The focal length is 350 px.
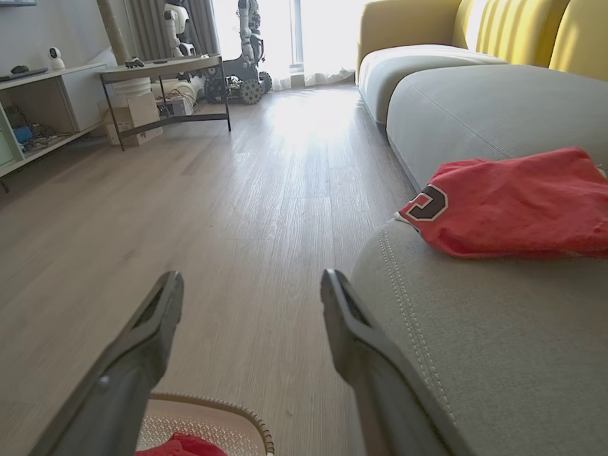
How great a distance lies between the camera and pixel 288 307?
849 mm

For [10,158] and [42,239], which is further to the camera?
[10,158]

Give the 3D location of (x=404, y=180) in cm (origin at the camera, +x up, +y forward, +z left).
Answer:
(18.9, 147.5, -39.6)

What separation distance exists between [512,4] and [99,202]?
213.6cm

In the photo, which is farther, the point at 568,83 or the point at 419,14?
the point at 419,14

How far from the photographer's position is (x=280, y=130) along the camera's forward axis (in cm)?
231.8

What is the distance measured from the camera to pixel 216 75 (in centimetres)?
340.7

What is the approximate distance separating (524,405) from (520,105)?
819 mm

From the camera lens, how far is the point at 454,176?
1.310 feet

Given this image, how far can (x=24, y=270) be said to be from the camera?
1032 mm

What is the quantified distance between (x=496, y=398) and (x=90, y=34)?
11.524 ft

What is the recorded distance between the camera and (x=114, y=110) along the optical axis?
2102mm

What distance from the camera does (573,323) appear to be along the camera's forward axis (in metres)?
0.30

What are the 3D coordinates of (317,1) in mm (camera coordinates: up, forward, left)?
(2299, 3546, -128)

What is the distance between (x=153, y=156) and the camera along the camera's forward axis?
202.9 centimetres

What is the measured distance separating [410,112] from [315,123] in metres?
1.17
